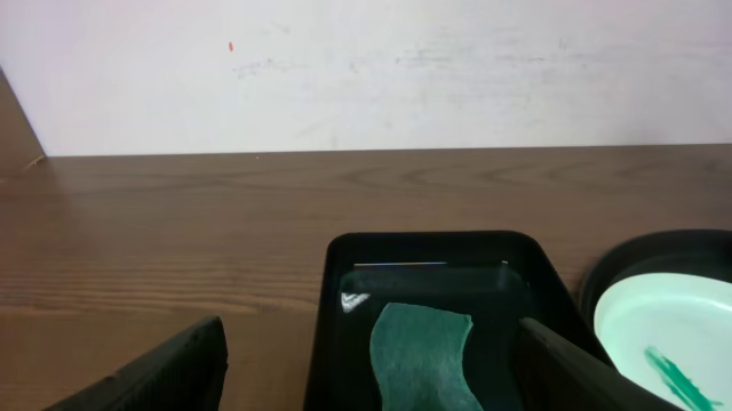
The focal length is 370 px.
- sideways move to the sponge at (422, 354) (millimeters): 36 right
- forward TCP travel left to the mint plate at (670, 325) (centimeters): 14.6
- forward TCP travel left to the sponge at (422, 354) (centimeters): 10.6
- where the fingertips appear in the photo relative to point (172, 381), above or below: above
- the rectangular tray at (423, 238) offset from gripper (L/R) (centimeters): 5.1 right
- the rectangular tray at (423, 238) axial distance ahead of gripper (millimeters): 224
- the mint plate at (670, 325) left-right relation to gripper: right
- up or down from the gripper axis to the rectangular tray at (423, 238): down
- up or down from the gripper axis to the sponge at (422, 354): down
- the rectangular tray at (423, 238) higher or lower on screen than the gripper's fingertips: higher
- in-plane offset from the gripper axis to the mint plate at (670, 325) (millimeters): 236 right, then 138 down
